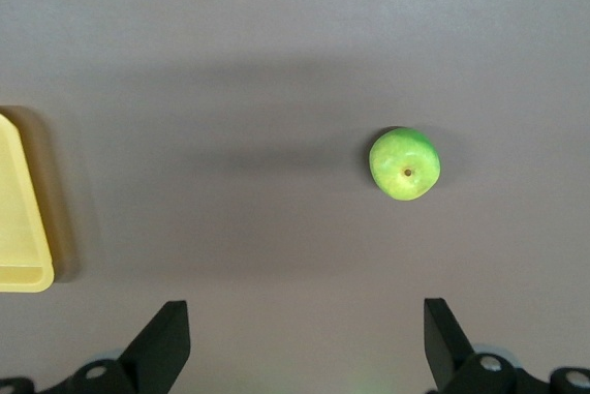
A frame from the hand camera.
Check whether the width of the apple at [406, 164] is under 3 centimeters.
Options: Yes | No
=> No
Which sits in front relative to the camera, the tray at [22, 221] or the apple at [406, 164]?
Options: the tray | the apple
=> the apple
